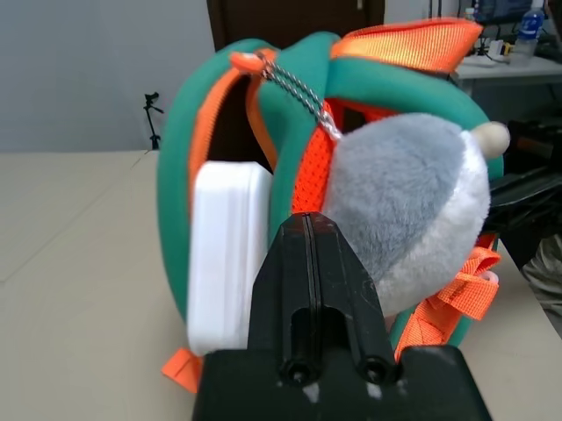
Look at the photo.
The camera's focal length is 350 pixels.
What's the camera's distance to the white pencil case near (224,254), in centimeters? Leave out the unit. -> 15.5
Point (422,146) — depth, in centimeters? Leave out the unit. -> 11.2
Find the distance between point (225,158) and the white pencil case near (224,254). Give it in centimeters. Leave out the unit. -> 5.6
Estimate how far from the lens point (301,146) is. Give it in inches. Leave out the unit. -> 5.8
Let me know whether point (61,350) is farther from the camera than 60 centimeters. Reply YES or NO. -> NO
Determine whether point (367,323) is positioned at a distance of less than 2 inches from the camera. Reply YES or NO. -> NO
